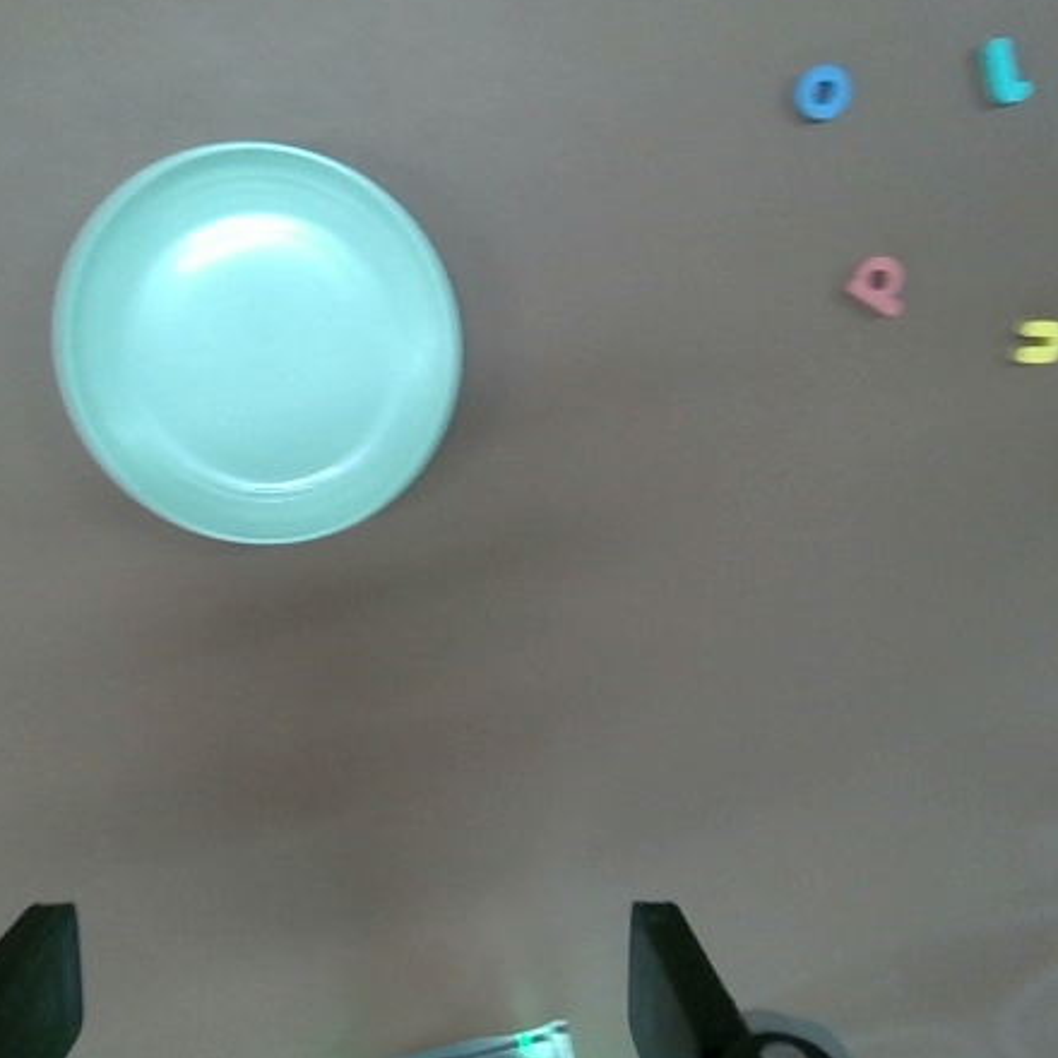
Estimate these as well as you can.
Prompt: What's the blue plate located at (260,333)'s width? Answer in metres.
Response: I'd put it at 0.199 metres.

